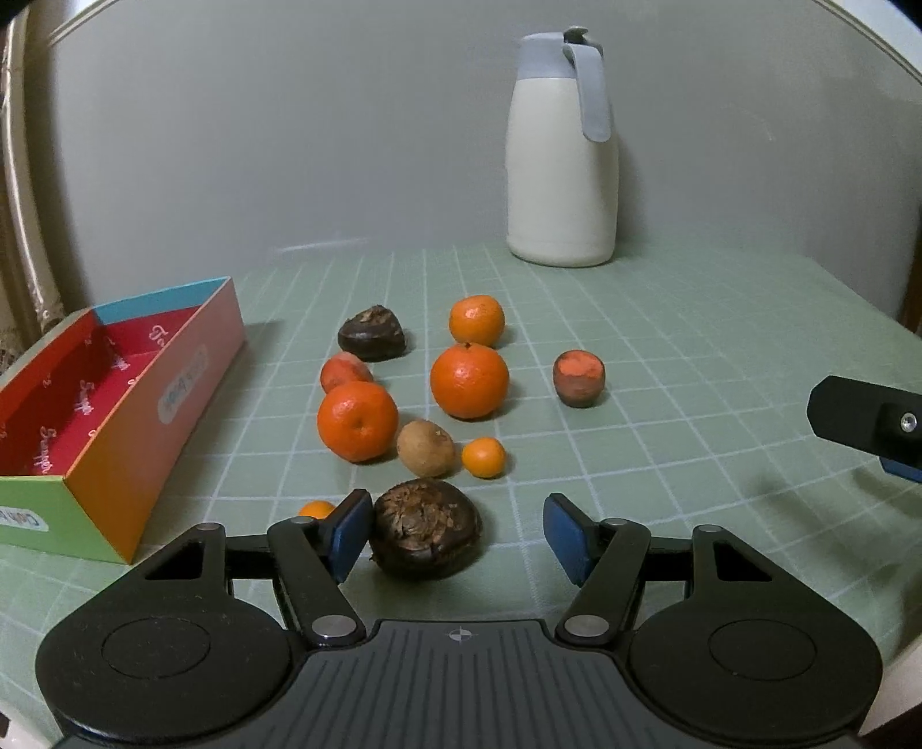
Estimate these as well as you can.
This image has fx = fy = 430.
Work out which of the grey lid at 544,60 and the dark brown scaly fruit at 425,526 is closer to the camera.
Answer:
the dark brown scaly fruit
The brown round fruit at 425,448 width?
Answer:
about 3.1 centimeters
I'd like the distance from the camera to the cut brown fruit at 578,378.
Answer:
about 22.1 centimeters
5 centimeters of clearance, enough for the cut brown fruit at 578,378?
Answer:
yes
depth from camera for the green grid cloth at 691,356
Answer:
about 27.8 centimeters
